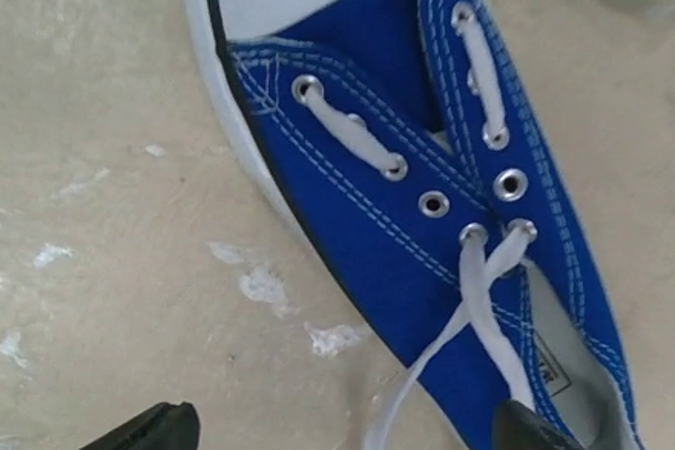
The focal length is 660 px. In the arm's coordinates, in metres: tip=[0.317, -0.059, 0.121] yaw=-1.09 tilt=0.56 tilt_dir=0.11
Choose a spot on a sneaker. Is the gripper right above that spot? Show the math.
Sneaker: at (362, 79)
Going straight down, the gripper lands at: (288, 282)
Offset right in the image: about 0.020 m
Offset up in the image: about 0.072 m
Image right, in the arm's axes = (cos(yaw), sin(yaw)) = (cos(-1.09), sin(-1.09)) = (0.462, -0.887)
Image up, in the arm's axes = (-sin(yaw), cos(yaw)) = (0.887, 0.462)
Move = offset right * image right + offset up * image up = 0.020 * (0.462, -0.887) + 0.072 * (0.887, 0.462) = (0.073, 0.016) m
Target = tip + move = (0.317, -0.059) + (0.073, 0.016) = (0.390, -0.043) m
Length of the move = sqrt(0.073^2 + 0.016^2) = 0.075 m
Lined up (within 0.02 m)? 0.075 >= 0.02, so no
